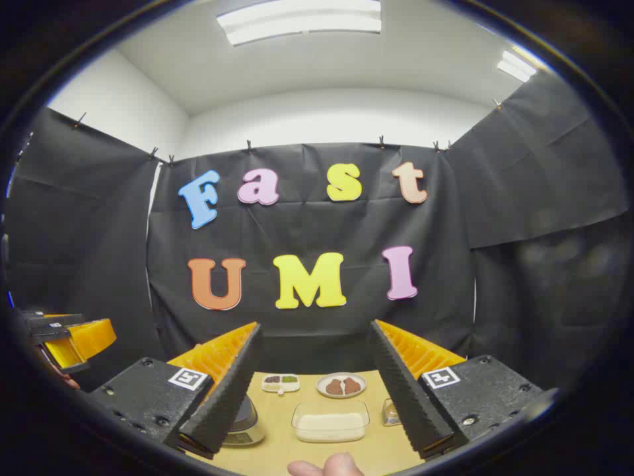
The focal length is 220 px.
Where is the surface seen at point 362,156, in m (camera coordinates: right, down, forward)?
(0.289, -0.582, 1.228)

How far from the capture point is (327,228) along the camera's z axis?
43.39 inches

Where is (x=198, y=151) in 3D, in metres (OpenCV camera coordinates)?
(-1.163, -0.979, 1.696)

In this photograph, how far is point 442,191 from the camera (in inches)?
45.24

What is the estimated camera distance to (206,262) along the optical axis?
0.981 metres

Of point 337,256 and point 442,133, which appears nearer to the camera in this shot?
point 337,256

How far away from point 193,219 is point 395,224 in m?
1.111

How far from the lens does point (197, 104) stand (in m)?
1.733

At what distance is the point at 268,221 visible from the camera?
1096mm

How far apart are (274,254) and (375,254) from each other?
0.519 m

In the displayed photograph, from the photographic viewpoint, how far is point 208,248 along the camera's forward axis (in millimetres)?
1008

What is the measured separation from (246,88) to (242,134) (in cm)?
82.6

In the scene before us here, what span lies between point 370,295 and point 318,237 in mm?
428

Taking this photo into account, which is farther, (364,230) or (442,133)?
(442,133)

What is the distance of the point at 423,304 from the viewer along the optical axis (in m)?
0.972

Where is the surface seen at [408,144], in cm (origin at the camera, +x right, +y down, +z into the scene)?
(67.2, -77.9, 131.8)

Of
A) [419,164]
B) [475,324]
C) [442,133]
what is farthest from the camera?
[442,133]

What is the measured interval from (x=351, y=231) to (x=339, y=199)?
0.207m

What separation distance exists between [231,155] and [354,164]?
75.8 cm

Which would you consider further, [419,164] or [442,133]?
[442,133]

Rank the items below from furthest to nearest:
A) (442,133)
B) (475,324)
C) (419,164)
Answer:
(442,133) → (419,164) → (475,324)

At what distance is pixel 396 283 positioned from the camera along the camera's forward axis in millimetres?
1015

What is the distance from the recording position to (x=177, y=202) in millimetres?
1019
